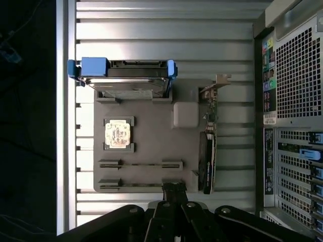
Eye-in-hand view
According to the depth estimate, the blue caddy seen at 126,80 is 21.7 centimetres from the camera.
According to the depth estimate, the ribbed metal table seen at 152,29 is 37.2 centimetres from the camera.
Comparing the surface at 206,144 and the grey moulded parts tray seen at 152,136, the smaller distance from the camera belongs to the surface at 206,144.
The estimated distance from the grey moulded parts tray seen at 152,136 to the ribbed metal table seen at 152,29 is 20.0 centimetres.
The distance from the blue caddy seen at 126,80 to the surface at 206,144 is 14.8 centimetres.
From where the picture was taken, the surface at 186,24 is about 37.3 centimetres away.
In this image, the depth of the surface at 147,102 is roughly 36.1 centimetres.
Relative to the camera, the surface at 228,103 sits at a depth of 37.3 centimetres.
